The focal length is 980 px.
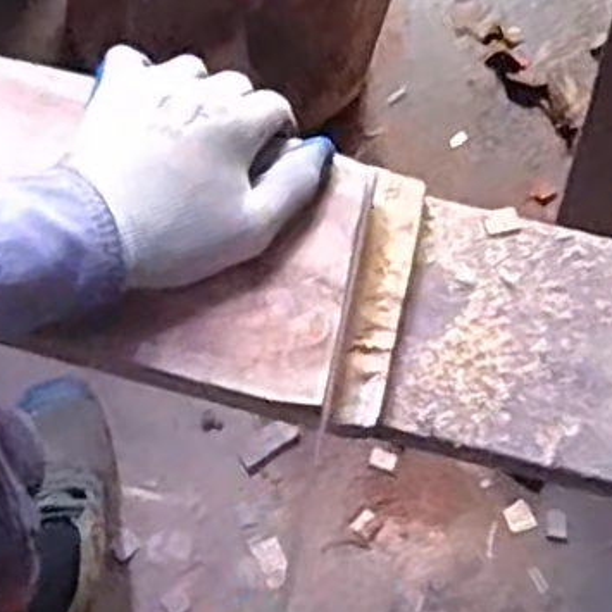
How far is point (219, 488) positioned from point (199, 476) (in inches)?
0.90

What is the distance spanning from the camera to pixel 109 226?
16.05 inches

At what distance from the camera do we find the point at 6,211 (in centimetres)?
39.0

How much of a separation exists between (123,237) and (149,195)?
0.94 inches

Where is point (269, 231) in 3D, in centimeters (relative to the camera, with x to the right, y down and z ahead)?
(-1.7, -3.5, 45.3)

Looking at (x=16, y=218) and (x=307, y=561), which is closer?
(x=16, y=218)

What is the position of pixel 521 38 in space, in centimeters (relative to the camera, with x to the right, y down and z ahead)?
(26.3, -32.7, 118.8)

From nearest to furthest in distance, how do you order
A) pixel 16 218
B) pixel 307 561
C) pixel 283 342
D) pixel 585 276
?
pixel 16 218 < pixel 283 342 < pixel 585 276 < pixel 307 561

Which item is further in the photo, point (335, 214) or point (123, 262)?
point (335, 214)

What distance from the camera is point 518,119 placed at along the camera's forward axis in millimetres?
1136

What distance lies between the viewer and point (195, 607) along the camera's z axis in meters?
0.884

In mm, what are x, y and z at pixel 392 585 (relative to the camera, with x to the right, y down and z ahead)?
(78, 255, 910)

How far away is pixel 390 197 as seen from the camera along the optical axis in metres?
0.495

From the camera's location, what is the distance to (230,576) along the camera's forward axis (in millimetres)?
899

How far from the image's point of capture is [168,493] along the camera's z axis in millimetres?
922

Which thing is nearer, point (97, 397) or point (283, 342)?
point (283, 342)

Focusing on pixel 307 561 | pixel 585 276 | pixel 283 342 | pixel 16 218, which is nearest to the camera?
pixel 16 218

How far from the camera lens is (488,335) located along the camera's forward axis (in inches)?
19.46

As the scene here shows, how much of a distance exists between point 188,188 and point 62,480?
462 millimetres

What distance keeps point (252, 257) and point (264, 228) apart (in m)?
0.024

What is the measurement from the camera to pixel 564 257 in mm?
517

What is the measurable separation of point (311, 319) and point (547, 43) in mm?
850

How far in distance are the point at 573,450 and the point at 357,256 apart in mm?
138
